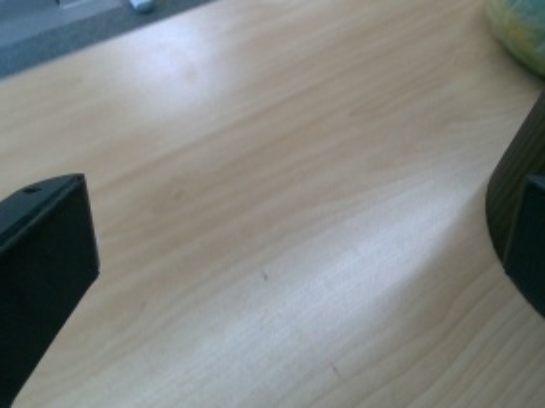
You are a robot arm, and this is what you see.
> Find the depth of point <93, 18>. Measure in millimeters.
About 1423 millimeters.
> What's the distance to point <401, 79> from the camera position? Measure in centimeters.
About 37.4 centimeters.
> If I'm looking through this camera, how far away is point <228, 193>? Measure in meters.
About 0.307 meters.
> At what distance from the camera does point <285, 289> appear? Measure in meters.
About 0.268 meters.
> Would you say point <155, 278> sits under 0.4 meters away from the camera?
Yes.
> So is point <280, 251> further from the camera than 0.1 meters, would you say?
Yes.
